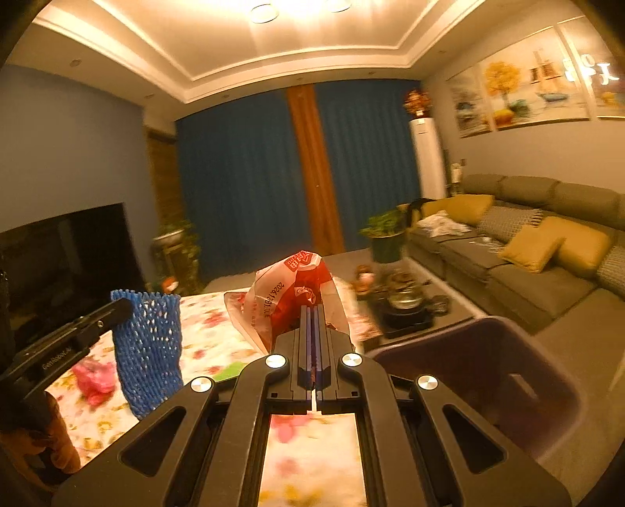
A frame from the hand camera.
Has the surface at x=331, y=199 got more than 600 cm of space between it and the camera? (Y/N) N
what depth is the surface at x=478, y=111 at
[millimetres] I'd say 1823 mm.
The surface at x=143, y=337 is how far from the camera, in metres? The surface at x=143, y=337 sits about 0.158 m away.
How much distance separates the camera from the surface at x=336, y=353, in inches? Approximately 3.5 in.
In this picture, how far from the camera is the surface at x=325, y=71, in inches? That's 92.5 in.
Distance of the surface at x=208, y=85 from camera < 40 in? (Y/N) N
